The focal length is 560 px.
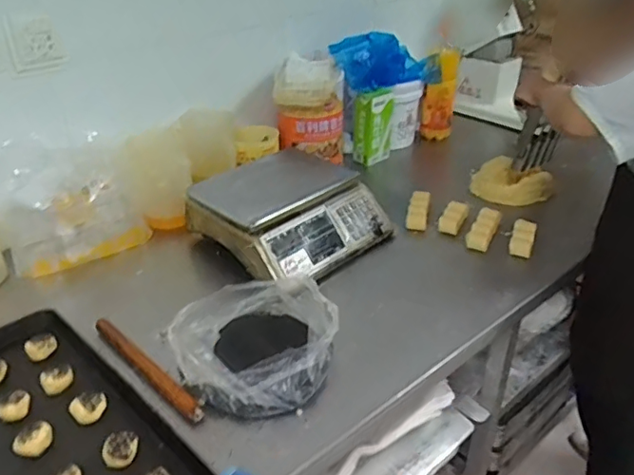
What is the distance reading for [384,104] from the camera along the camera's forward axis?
145.0cm

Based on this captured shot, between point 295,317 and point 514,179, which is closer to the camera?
point 295,317

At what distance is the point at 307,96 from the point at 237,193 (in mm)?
351

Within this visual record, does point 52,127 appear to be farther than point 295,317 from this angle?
Yes

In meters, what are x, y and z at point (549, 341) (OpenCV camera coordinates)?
(0.621, 0.277, 1.491)

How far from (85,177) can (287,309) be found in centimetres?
53.3

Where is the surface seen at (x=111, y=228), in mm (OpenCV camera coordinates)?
(-433, -19, 1171)

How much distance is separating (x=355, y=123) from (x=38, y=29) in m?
0.803

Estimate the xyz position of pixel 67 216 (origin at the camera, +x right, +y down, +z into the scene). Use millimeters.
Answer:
(-497, -43, 1103)

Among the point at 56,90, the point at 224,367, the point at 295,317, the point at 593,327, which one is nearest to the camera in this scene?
the point at 224,367

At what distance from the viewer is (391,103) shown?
1475mm

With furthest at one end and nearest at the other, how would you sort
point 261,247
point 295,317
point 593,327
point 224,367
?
point 593,327 → point 261,247 → point 295,317 → point 224,367

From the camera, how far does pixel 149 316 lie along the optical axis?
3.966 ft

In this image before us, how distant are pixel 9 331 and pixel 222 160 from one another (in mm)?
592

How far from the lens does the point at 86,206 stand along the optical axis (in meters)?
1.119

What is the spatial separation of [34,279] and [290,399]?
63.8 centimetres

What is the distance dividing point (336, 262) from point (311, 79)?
1.621 ft

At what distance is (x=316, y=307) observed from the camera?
36.74 inches

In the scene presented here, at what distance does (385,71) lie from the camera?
1.458m

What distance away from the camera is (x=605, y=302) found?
1.423 m

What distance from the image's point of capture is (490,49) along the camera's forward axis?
5.912 ft

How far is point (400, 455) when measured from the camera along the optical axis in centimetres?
115.0

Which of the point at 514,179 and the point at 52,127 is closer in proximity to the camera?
the point at 52,127
